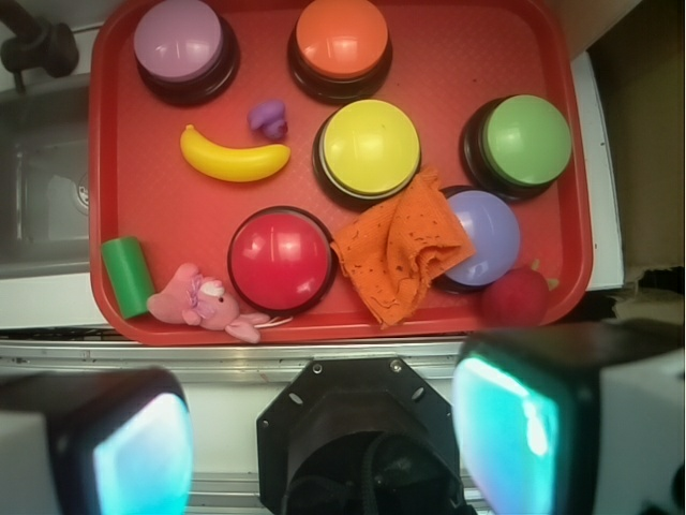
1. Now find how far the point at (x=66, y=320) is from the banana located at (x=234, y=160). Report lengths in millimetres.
Around 199 mm.
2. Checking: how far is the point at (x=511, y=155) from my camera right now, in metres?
Somewhere near 0.267 m.
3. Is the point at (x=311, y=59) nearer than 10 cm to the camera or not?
No.
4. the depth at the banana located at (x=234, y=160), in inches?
10.7 in.
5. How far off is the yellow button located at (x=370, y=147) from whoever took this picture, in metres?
0.265 m or so.
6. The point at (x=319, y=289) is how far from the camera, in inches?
That's 10.7 in.
